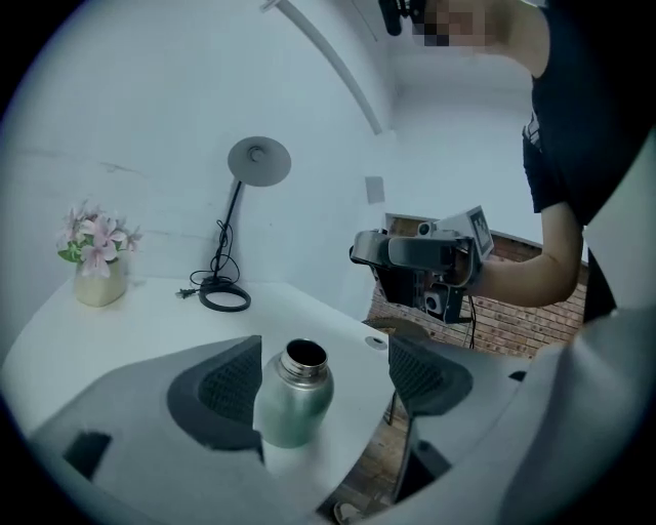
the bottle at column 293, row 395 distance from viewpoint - 9.8 centimeters
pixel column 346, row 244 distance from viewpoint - 113.6 centimeters
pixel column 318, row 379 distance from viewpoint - 10.8 centimeters
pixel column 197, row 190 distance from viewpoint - 37.0 centimeters
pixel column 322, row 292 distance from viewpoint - 103.1 centimeters
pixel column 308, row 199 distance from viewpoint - 75.2 centimeters
